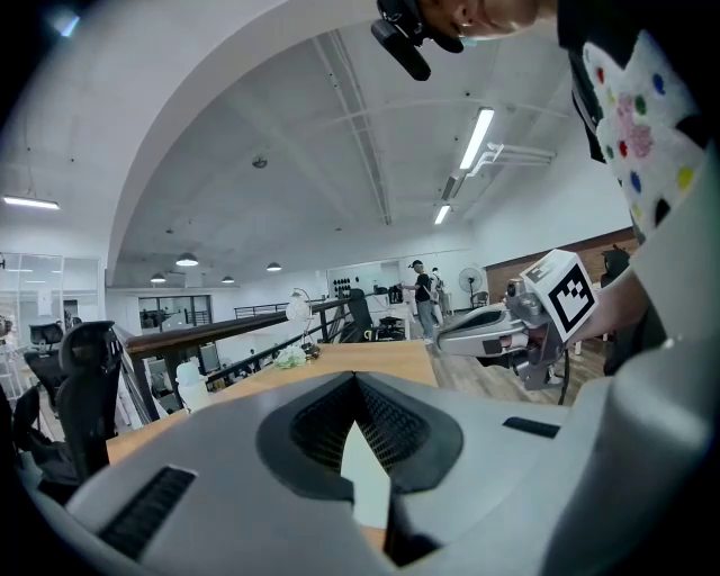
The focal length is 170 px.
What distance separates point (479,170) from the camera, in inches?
93.2in
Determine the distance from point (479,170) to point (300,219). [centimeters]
467.4cm
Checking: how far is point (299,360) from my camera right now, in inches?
32.2in
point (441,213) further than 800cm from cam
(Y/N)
N
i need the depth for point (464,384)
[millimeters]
1549mm
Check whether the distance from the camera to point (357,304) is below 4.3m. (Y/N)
Y
